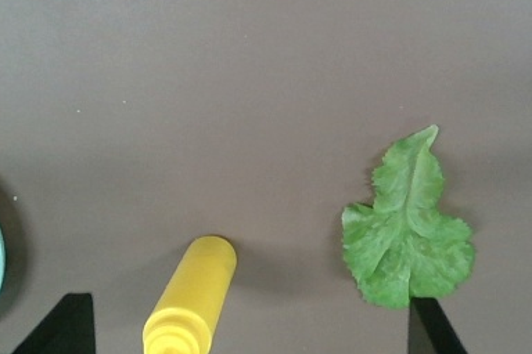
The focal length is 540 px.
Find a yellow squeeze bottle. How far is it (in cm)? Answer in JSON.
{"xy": [191, 313], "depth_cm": 36.5}
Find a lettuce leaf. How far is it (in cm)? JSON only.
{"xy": [405, 237], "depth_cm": 47.6}
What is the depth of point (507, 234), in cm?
48.3
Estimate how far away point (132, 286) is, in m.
0.507
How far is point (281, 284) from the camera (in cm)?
50.1
